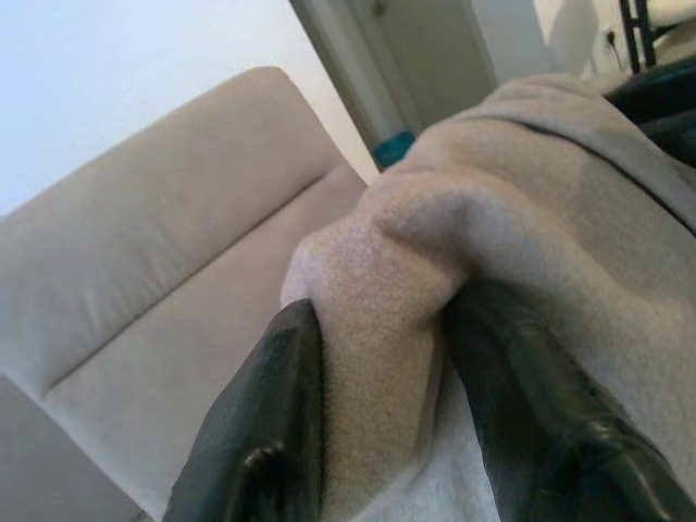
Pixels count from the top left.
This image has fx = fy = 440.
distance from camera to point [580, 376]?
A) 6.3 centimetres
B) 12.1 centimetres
A
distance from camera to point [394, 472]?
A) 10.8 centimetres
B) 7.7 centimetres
B
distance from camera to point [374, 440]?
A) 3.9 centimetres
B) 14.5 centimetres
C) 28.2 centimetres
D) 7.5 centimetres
D
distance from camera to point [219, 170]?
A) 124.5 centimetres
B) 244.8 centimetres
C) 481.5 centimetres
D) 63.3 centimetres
D
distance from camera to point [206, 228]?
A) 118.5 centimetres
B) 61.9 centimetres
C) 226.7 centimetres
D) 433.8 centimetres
B
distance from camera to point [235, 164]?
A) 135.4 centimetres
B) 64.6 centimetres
B
